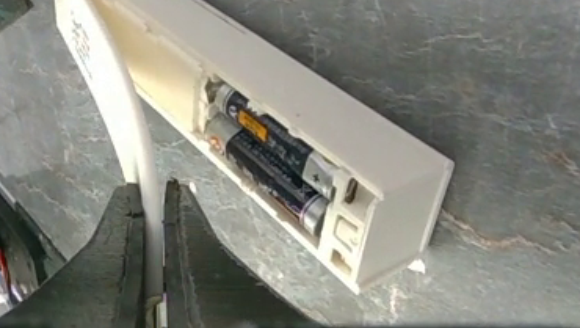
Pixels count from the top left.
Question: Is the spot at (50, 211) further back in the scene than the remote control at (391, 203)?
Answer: yes

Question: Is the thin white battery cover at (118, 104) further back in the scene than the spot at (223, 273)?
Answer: yes

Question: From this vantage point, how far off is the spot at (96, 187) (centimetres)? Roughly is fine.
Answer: 32

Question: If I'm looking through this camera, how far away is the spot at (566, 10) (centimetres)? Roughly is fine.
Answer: 12

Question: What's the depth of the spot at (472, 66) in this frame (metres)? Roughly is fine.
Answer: 0.14

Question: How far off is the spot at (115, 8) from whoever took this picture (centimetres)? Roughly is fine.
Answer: 20

